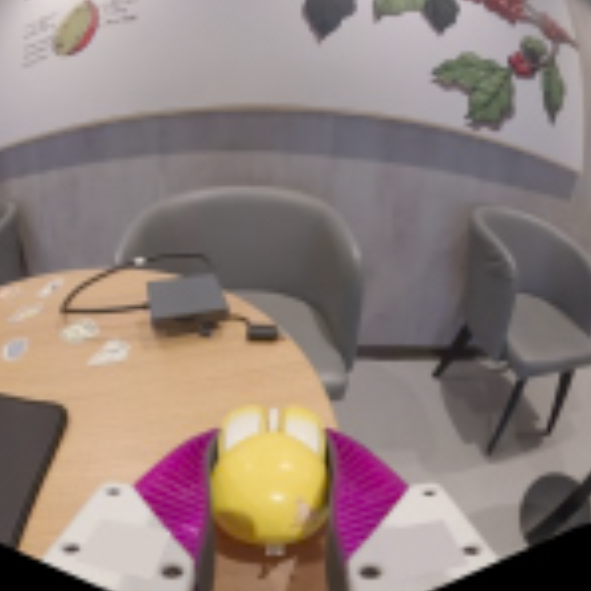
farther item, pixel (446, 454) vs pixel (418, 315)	pixel (418, 315)
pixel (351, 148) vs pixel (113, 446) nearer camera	pixel (113, 446)
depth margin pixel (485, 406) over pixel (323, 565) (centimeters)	119.6
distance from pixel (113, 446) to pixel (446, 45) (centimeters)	141.1
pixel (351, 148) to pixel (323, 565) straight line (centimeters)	124.4
